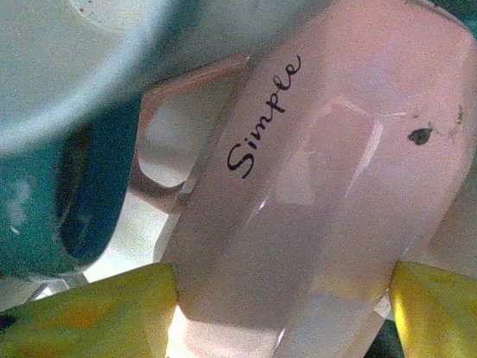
Does the teal mug seen at 52,194 lie left or right of the jaws?

Left

Give the depth of the teal mug seen at 52,194 relative to the camera.

Approximately 6.7 cm

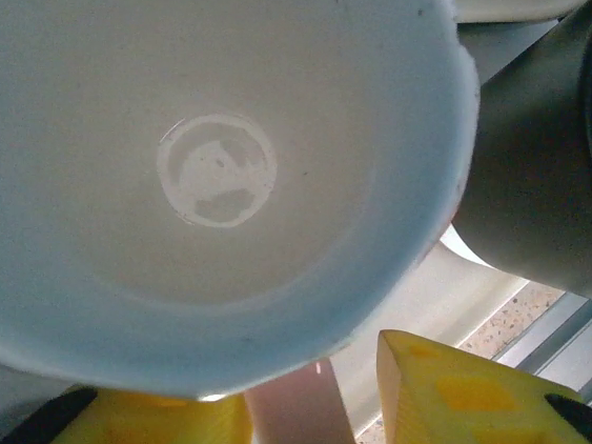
Does the black mug seen at 544,213 lie left or right of the jaws?

Right

Give the depth of the black mug seen at 544,213 relative to the camera.

Approximately 9.3 cm

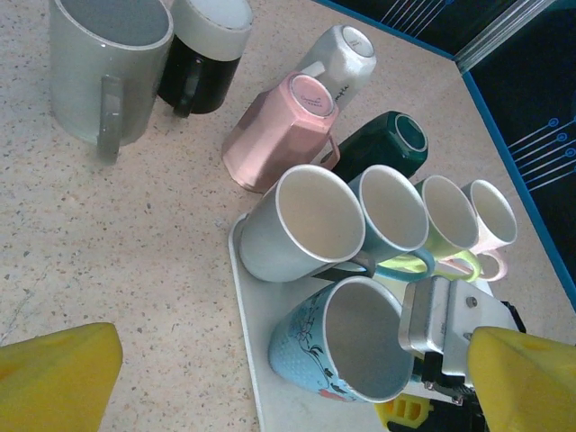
Does the pink mug seen at 279,135 lie left or right of the jaws?

Left

Give the depth of the pink mug seen at 279,135 relative to the camera.

Approximately 30.4 cm

